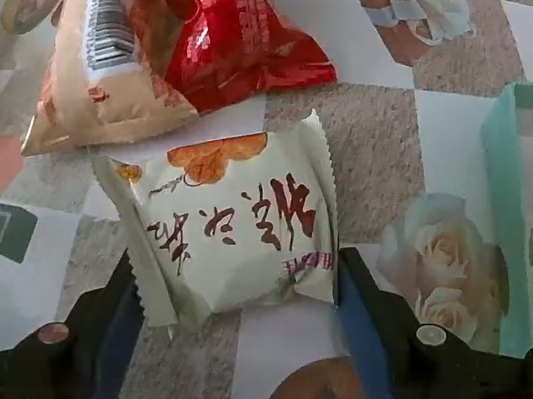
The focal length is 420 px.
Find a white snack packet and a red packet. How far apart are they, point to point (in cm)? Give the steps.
White snack packet: pixel (230, 217), depth: about 11.4 cm
Red packet: pixel (230, 7), depth: about 12.6 cm
Difference in the image plane: about 6.3 cm
Depth difference = 12.6 - 11.4 = 1.2 cm
Distance = sqrt(difference in the image plane^2 + depth difference^2) = sqrt(6.3^2 + 1.2^2) = 6.4 cm
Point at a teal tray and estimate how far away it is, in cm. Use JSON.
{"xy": [499, 142], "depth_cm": 12.5}
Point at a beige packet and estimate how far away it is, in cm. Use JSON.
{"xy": [102, 69], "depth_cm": 12.8}
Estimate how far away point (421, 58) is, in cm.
16.6
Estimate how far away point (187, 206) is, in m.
0.117
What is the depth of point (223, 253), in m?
0.110
